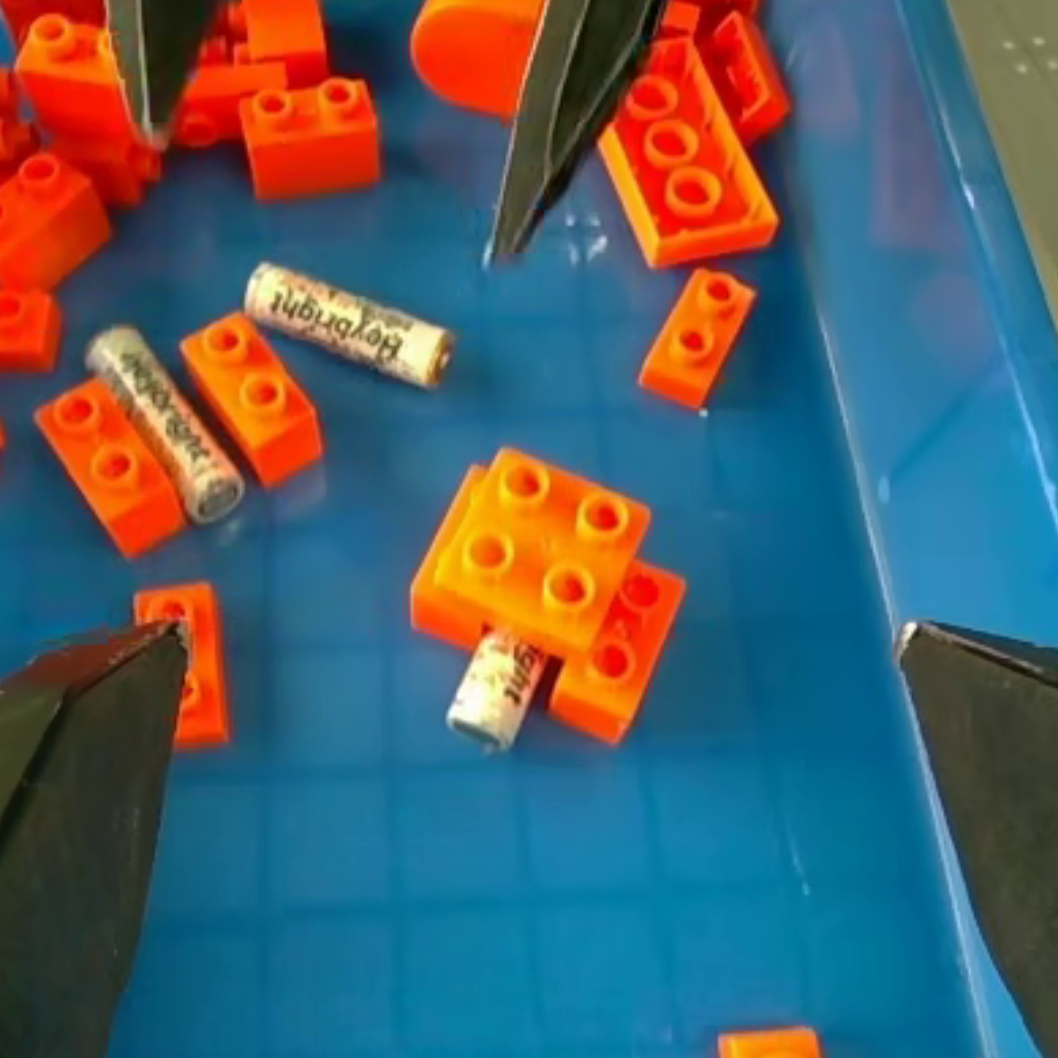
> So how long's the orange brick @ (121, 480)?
Lengthwise, the orange brick @ (121, 480) comes in at around 1.4in.
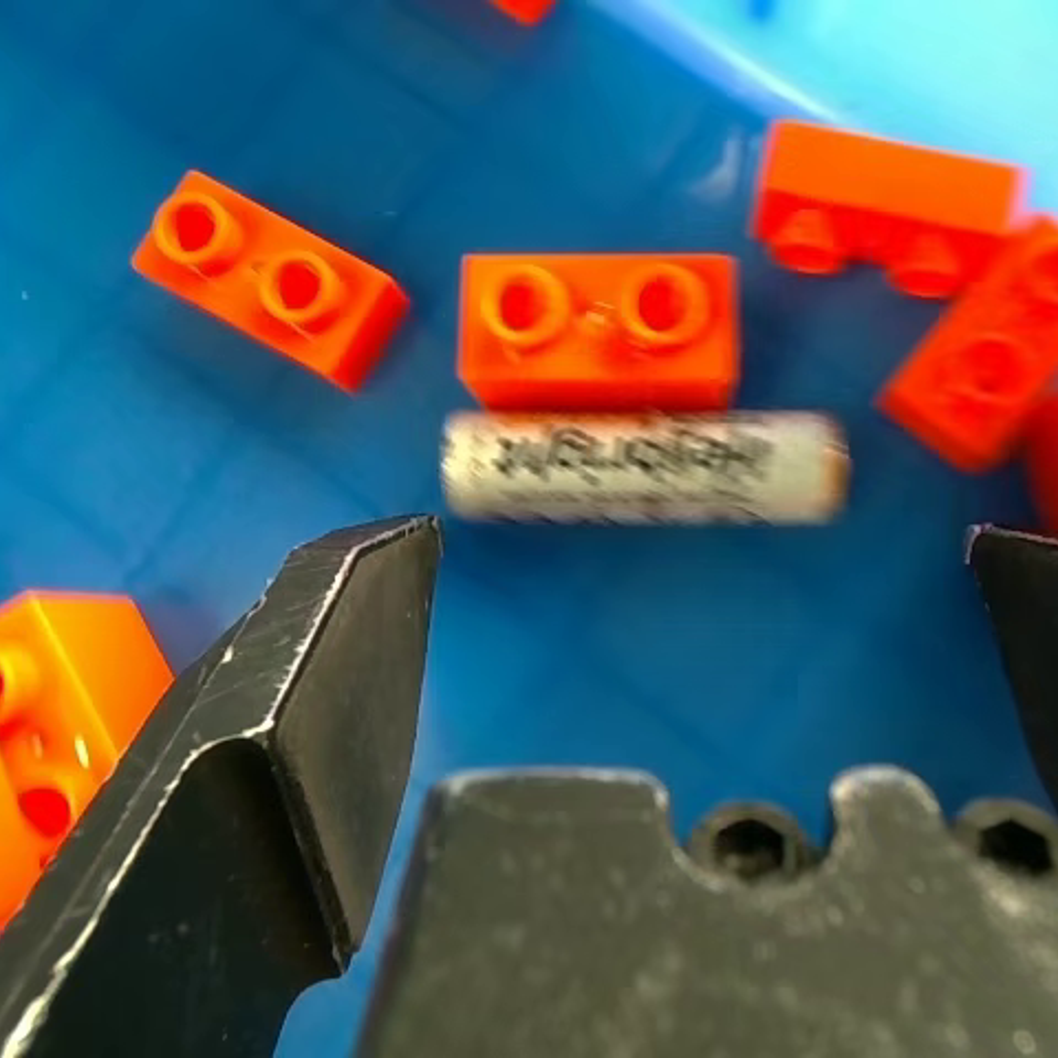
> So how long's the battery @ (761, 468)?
Lengthwise, the battery @ (761, 468) comes in at around 2.0in.
